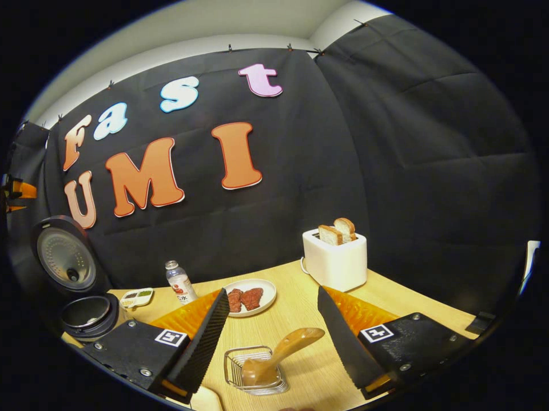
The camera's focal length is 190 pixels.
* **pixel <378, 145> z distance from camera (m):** 0.676
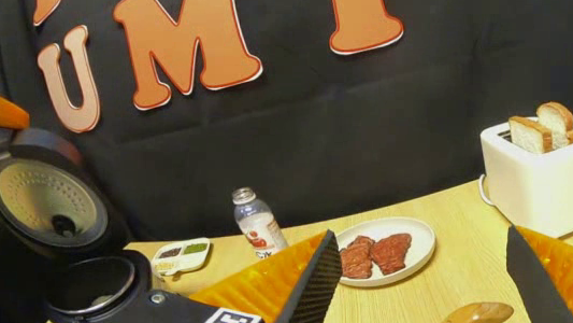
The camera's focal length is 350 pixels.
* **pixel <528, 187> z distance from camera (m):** 0.372
